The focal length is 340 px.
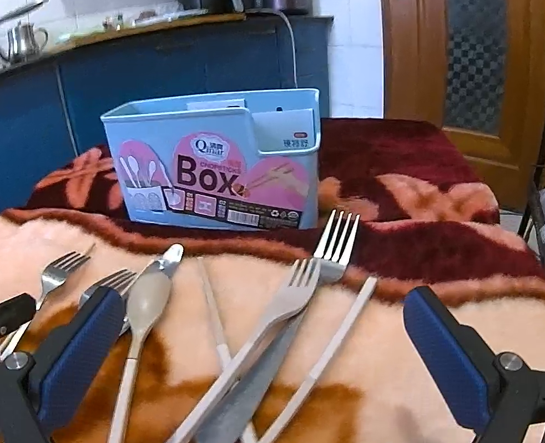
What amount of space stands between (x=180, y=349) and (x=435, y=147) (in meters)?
0.39

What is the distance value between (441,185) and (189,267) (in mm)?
256

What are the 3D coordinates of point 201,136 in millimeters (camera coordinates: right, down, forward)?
(-55, -65, 252)

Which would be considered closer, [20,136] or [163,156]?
[163,156]

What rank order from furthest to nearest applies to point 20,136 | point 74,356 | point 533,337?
point 20,136, point 533,337, point 74,356

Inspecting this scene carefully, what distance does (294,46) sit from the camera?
1281mm

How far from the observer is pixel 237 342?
19.0cm

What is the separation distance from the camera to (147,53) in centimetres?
80.8

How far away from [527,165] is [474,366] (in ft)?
4.87

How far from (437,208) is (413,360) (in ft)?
0.60

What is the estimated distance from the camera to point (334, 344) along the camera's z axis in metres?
0.18

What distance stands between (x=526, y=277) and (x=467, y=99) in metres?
1.26

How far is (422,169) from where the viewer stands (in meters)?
0.36

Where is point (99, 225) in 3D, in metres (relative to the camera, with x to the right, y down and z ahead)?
(-0.172, 0.006, 0.309)

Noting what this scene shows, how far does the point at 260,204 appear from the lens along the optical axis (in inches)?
10.99

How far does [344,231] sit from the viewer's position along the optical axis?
255 mm

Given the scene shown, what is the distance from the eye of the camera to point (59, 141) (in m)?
0.71

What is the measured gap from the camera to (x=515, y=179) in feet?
3.87

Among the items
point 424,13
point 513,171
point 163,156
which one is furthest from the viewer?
point 513,171

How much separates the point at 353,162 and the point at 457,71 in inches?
43.79

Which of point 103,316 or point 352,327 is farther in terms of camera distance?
point 352,327

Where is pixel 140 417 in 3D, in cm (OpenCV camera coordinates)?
(-6.6, 10.3, 14.6)

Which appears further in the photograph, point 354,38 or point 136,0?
point 354,38
